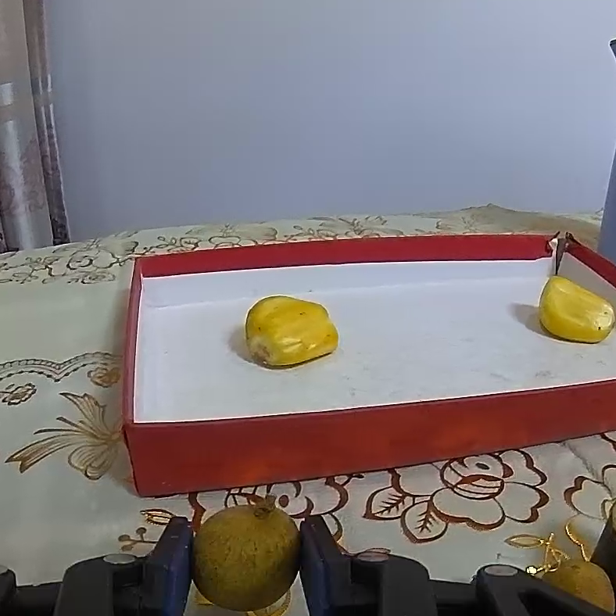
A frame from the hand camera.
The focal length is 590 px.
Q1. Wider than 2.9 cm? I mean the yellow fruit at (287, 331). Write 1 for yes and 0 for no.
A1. 1

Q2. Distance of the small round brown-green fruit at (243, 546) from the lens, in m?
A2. The depth is 0.130 m.

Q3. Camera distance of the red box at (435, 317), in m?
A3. I'd estimate 0.342 m.

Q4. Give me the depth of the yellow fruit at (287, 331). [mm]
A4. Close to 288 mm.

